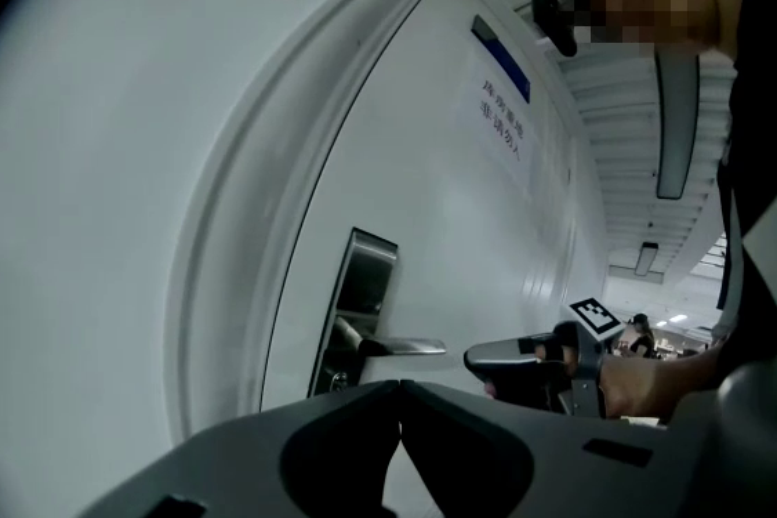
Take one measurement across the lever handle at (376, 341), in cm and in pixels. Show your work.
Physical size: about 12.2 cm
Edge pixels: (340, 333), (430, 354)
Size in the image = sqrt((430 - 340)^2 + (354 - 333)^2) = 92 px
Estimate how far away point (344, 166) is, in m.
0.23
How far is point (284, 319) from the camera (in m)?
0.23
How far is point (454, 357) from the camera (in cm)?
40.4
